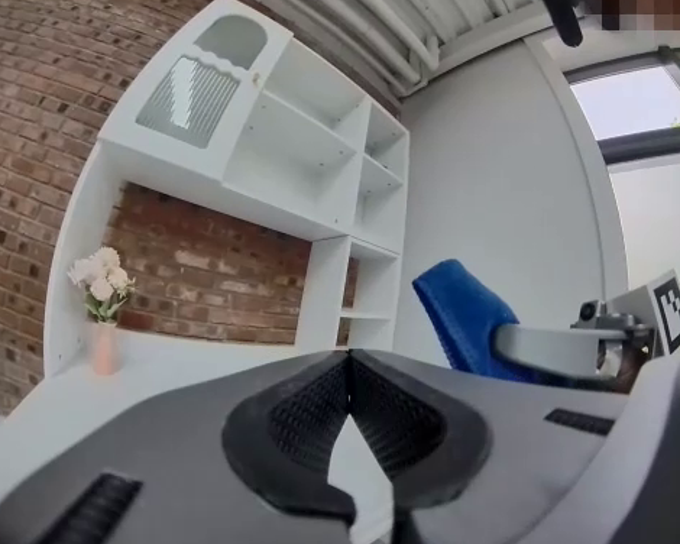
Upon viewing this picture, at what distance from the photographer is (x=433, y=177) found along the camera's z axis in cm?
114.4

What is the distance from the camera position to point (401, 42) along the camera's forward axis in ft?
3.439

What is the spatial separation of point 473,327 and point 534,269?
0.916 metres

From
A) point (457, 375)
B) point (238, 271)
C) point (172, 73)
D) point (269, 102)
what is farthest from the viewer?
point (238, 271)

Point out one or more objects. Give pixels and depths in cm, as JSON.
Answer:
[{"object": "cloth", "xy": [470, 320], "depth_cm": 13.3}]

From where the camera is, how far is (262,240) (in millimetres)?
824

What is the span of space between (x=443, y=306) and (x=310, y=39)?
1.625 meters

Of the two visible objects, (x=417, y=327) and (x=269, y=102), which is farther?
(x=417, y=327)

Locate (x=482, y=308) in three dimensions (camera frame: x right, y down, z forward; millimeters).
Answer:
(97, 28, 135)

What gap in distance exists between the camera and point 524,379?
0.113m

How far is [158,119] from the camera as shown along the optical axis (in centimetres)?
32.8

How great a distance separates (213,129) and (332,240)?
1.647 ft

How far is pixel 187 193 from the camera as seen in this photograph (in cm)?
52.5

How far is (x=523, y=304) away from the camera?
740 mm

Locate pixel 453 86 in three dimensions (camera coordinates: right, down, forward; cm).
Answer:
(80.2, -127.4, 108.4)

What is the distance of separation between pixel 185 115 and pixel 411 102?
1673mm

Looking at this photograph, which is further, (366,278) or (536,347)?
(366,278)

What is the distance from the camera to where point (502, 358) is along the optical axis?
122 millimetres
